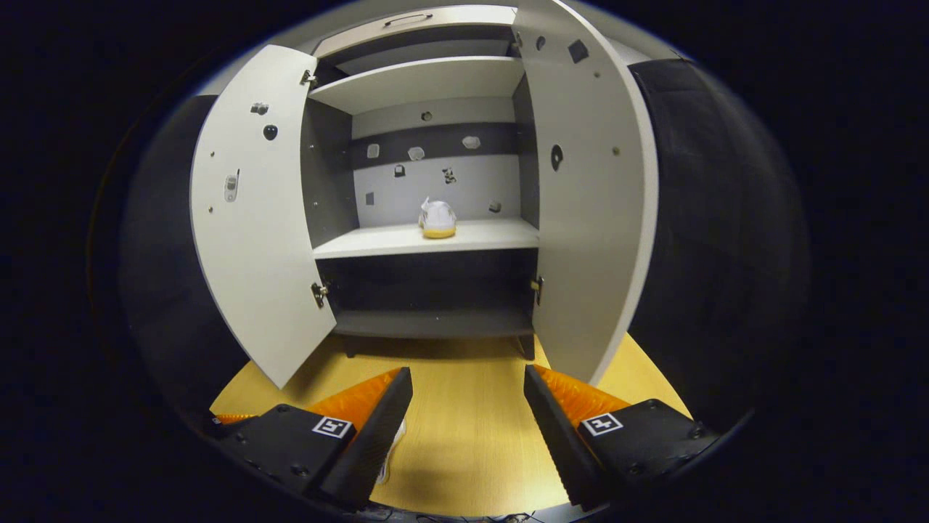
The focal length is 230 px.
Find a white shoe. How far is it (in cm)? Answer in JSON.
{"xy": [437, 216], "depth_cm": 42.5}
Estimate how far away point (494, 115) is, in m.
0.536
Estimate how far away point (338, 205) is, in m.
0.540
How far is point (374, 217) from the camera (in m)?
0.669
